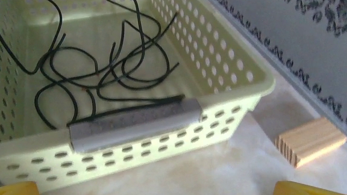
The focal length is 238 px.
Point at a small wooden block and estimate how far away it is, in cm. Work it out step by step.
Location: (310, 140)
Edge pixels: (302, 124), (319, 157)
Size in pixels = √((319 − 302)² + (157 − 124)²) = 37 px
True size ≈ 3.3 cm
Distance from the camera = focal length × true size / size in pixels = 238 × 3.3 / 37 = 21.2 cm
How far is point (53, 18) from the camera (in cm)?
35.4
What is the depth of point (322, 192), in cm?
7.9
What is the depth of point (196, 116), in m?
0.147
